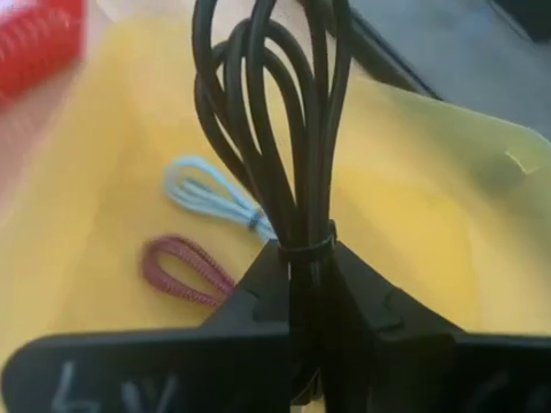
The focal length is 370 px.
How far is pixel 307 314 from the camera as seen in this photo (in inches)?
3.67

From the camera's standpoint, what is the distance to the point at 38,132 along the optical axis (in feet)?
0.72

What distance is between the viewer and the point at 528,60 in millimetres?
2291

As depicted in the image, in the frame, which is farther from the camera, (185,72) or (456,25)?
(456,25)

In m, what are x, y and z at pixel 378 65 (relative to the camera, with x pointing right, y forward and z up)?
(0.086, 0.317, 0.118)

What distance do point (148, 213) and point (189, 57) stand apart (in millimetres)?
91

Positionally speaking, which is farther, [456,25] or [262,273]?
[456,25]

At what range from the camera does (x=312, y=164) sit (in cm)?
9.4

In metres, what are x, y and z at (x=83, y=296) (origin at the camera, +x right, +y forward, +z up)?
(-0.095, 0.184, -0.044)

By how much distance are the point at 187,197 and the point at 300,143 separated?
13.0 centimetres

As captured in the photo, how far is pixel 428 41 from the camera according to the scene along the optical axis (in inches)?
82.53

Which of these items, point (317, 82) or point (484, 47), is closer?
point (317, 82)

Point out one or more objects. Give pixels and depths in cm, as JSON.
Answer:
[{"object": "yellow tray", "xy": [443, 218], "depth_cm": 26.9}]

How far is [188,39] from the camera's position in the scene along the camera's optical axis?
20.1 centimetres

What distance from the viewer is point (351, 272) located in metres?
0.09

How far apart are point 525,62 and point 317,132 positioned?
2.77 metres

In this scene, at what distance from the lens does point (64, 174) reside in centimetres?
18.9

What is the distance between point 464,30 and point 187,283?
2.63m
